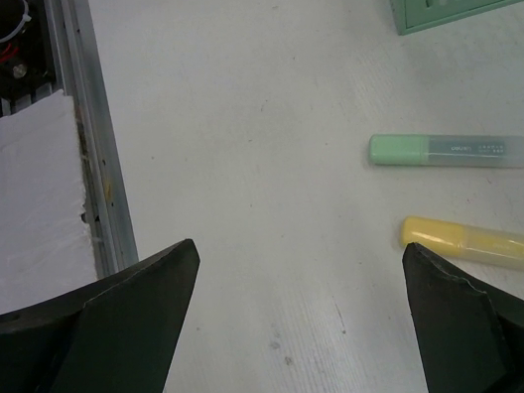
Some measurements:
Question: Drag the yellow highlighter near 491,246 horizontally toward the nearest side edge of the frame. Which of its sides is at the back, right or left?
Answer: Left

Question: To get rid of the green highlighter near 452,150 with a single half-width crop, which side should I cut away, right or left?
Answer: Right

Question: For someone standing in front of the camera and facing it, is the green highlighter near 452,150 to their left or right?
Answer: Left

